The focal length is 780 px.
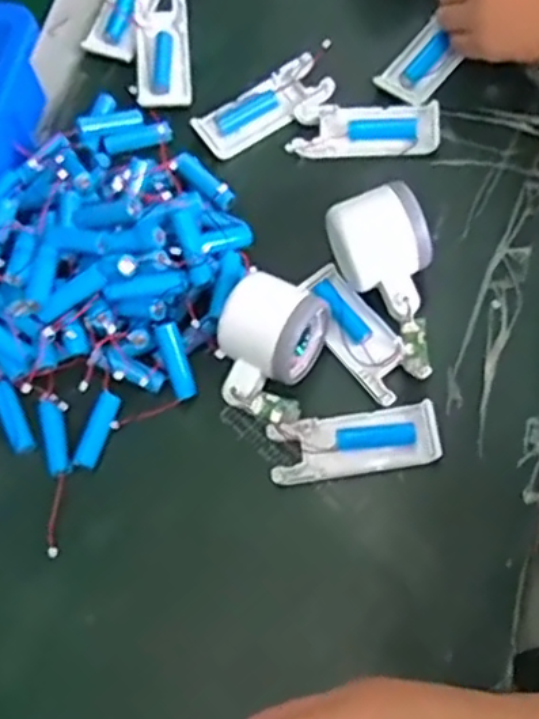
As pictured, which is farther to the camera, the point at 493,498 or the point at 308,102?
the point at 308,102

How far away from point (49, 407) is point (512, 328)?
309 mm

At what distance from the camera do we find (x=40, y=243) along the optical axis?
526 mm

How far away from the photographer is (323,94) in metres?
0.614

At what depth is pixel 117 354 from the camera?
1.708ft

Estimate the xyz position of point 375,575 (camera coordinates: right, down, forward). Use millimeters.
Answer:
(63, 129, 456)

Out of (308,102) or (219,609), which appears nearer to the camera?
(219,609)

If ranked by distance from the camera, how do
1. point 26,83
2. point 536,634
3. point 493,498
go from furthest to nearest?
point 536,634, point 26,83, point 493,498

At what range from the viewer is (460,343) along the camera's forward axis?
20.18 inches

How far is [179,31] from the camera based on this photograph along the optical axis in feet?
2.179

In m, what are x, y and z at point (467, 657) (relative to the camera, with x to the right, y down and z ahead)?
(0.112, 0.168, 0.424)

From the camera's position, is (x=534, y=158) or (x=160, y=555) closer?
(x=160, y=555)

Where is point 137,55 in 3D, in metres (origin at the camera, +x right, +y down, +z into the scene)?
(-0.101, -0.234, 0.648)

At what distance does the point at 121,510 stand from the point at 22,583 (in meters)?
0.074

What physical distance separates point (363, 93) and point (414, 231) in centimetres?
17.0

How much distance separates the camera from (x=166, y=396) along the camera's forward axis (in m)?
0.522

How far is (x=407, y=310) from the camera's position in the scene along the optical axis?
19.46 inches

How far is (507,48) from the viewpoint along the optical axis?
54.8 centimetres

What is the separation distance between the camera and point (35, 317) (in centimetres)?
51.2

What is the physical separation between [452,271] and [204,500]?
22.9cm

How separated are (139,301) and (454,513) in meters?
0.239

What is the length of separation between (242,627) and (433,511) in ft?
0.453

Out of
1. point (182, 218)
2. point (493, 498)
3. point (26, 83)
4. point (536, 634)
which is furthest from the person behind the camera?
point (536, 634)
